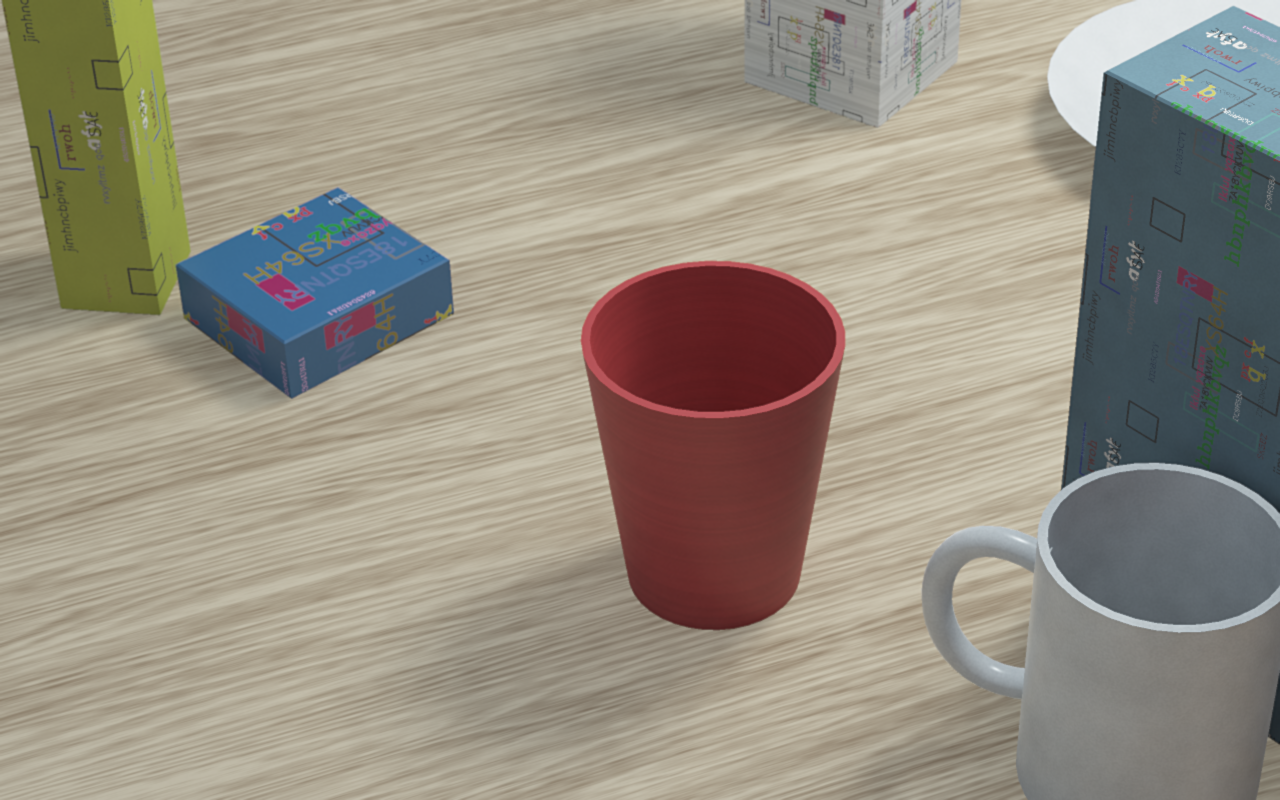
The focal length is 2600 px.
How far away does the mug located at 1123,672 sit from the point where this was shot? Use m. about 0.763 metres
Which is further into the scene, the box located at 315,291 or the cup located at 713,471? the box
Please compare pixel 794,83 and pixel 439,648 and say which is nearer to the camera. pixel 439,648
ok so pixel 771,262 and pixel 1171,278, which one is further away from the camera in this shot pixel 771,262
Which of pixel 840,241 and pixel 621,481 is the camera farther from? pixel 840,241
